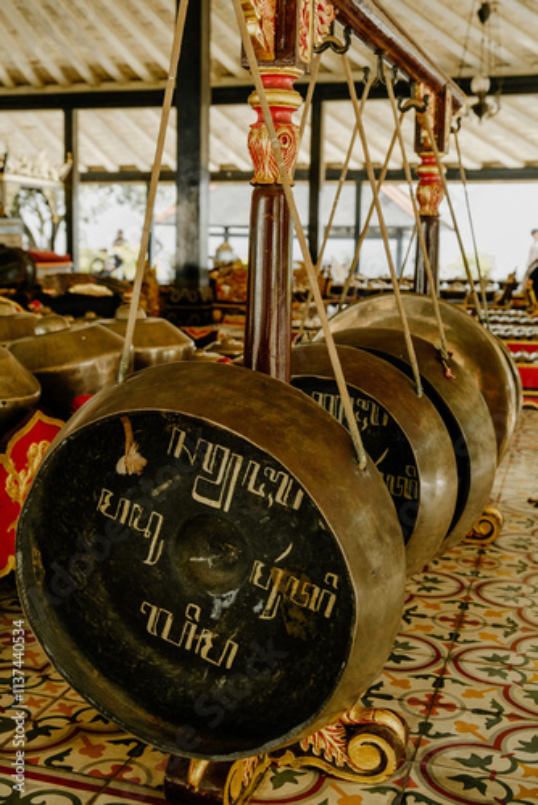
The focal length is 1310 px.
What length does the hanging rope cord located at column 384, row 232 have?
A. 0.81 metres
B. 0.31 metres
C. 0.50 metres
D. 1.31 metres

A.

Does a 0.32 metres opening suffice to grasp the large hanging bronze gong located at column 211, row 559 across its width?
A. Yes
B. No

B.

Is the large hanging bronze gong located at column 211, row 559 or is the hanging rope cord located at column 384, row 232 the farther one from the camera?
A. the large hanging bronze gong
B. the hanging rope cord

B.

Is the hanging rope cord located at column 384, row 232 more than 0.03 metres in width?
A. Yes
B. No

B.

